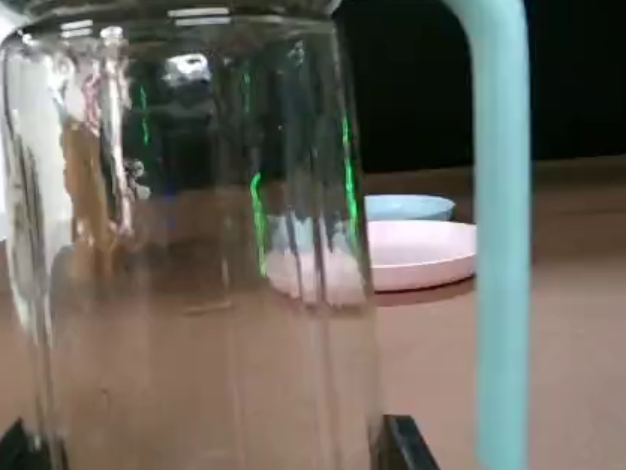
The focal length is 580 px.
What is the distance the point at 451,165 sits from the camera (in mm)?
1240

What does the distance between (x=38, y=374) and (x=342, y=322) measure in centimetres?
6.2

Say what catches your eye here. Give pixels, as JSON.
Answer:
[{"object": "glass jar", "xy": [196, 303]}]

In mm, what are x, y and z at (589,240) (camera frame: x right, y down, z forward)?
(243, 5, 541)

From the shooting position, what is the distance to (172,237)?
0.347ft

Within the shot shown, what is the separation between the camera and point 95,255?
105 mm

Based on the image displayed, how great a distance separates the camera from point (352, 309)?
125 mm

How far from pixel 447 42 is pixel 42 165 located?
1.186 m

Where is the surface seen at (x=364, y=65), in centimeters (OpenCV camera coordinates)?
(10.2, -34.5, 119.7)

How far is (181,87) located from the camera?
0.102m

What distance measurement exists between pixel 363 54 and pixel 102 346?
1.160 meters

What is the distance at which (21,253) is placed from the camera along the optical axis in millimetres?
107

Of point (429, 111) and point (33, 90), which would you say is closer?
point (33, 90)

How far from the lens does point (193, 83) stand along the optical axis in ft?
0.337

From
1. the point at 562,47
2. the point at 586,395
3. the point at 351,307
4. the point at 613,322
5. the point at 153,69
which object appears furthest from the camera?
the point at 562,47

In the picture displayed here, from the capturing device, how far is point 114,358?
108 mm

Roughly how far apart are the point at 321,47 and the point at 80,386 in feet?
0.265

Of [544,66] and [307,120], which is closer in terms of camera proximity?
[307,120]
